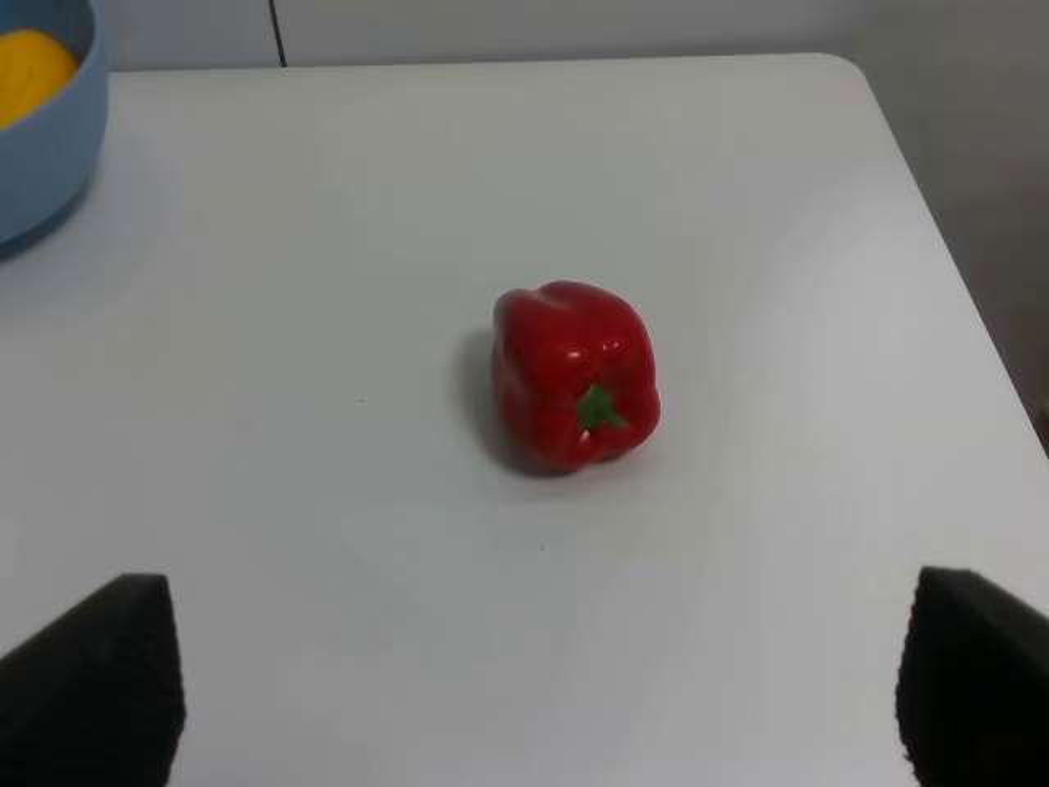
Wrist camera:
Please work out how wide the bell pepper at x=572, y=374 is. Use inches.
2.9 in
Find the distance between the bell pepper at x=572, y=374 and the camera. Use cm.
41.8 cm
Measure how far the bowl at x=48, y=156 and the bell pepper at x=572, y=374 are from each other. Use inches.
11.2 in
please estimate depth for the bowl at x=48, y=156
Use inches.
19.2 in
